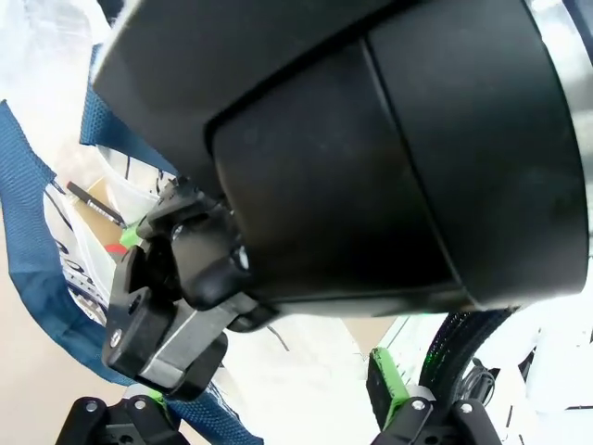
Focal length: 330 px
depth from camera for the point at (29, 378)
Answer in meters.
~0.290 meters

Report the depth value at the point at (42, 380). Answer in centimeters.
~29.9 centimeters

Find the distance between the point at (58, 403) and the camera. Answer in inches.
~12.0 inches

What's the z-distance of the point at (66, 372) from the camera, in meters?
~0.317 meters

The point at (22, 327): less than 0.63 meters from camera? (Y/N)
Y

